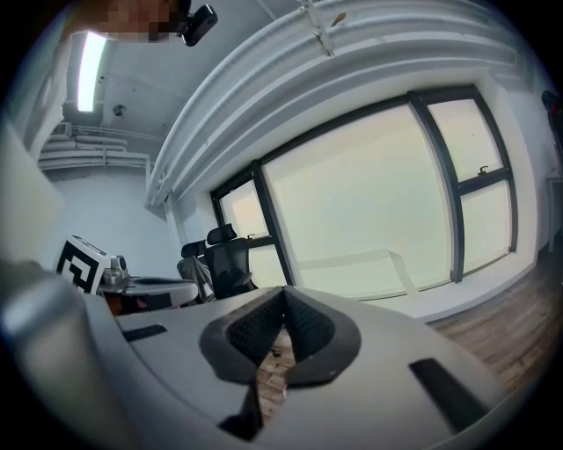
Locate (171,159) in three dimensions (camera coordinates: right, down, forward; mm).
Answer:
(-1248, -690, 1148)

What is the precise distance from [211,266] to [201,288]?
1.068ft

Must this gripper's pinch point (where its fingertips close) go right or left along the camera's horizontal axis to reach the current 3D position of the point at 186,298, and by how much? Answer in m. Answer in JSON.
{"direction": "left", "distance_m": 0.138}

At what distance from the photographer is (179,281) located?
0.518 feet

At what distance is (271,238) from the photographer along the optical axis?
1449 millimetres

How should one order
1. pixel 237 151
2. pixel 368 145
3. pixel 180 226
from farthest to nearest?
pixel 180 226, pixel 237 151, pixel 368 145

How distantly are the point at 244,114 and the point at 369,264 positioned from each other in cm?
177.0

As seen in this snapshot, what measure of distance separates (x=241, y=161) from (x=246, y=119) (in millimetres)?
436

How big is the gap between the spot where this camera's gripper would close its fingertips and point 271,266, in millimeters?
1589

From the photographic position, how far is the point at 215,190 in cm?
183.7

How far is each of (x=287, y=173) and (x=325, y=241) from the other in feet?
2.608

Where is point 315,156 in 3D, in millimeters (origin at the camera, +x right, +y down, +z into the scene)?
(304, -625, 1182)

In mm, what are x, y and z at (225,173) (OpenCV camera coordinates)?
(-693, -569, 1468)

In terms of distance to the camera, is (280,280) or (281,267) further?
(280,280)

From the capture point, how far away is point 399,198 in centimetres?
88.9

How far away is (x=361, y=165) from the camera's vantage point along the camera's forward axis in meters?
1.002

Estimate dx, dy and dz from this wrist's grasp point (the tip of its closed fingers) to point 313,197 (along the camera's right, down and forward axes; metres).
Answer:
(0.296, -0.282, 1.143)

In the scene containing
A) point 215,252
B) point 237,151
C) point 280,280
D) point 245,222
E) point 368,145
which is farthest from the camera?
point 245,222

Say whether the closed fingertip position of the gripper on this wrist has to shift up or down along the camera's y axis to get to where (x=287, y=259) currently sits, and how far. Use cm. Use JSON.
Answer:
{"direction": "down", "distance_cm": 37.0}

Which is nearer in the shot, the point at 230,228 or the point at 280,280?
the point at 230,228

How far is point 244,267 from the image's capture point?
4.042ft

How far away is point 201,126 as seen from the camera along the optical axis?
2.900 feet

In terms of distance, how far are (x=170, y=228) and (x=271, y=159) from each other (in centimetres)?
198.3

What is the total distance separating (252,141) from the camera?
1079mm

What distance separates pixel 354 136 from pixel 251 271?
2000 mm

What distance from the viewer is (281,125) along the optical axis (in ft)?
3.070

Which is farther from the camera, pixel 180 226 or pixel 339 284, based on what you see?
pixel 180 226
